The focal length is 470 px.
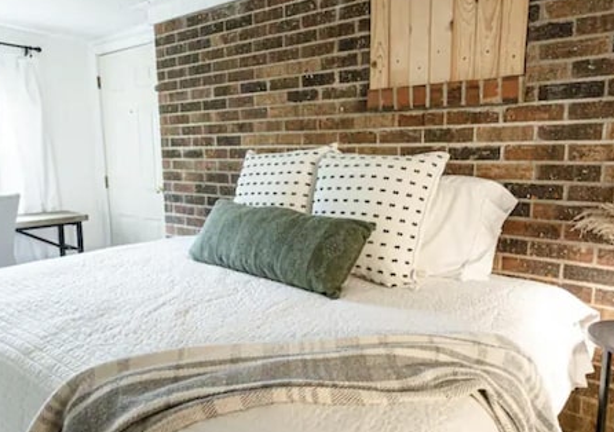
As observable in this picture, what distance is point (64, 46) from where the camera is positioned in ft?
12.6

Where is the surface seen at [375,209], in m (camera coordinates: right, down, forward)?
(0.24, -0.02, 1.67)

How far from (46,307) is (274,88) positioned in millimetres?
1616

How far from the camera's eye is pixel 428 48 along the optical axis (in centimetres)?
195

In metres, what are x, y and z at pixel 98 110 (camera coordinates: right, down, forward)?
(-1.81, -0.91, 4.00)

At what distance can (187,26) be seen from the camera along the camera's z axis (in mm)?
2833

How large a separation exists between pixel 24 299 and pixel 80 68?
3177 mm

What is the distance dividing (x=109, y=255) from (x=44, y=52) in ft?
8.40

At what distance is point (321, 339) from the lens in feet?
3.56

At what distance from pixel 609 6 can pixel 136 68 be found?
3.14 m

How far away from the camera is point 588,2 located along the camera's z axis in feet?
5.30

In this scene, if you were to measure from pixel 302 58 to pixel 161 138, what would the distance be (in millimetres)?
1270

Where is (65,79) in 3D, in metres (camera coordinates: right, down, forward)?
(-2.02, -1.14, 3.86)

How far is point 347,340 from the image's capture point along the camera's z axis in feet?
3.48

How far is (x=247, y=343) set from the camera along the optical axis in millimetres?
1064

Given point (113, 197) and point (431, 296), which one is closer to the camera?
point (431, 296)

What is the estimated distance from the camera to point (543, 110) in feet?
5.68

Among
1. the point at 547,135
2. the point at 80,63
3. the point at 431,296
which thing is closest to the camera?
the point at 431,296

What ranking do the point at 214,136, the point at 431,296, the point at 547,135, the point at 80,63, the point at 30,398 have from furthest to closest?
the point at 80,63, the point at 214,136, the point at 547,135, the point at 431,296, the point at 30,398

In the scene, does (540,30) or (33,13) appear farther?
(33,13)

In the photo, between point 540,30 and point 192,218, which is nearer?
point 540,30

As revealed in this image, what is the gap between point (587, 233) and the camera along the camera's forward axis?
1.69 meters

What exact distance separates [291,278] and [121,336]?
591mm
